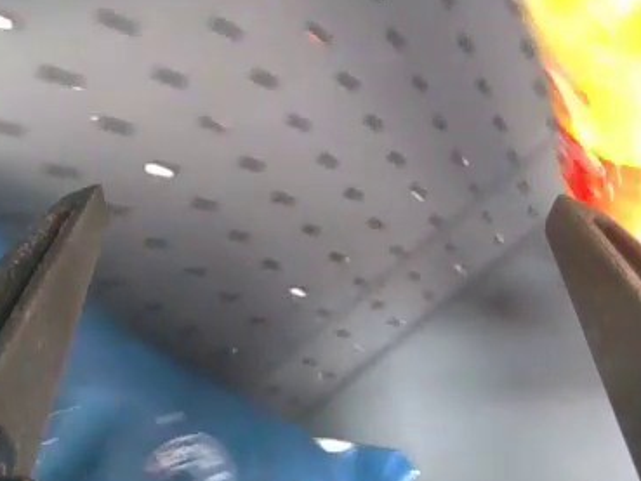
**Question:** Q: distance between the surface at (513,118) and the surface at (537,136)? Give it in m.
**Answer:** 0.023 metres.

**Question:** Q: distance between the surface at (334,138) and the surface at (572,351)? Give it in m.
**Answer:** 0.164 metres.

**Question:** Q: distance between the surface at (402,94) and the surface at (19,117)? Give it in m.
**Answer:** 0.156 metres.

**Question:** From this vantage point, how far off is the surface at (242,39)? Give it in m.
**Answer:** 0.212 metres.

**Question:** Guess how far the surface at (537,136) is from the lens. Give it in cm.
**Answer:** 30.9 centimetres.

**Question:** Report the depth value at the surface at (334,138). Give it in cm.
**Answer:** 25.0 centimetres.

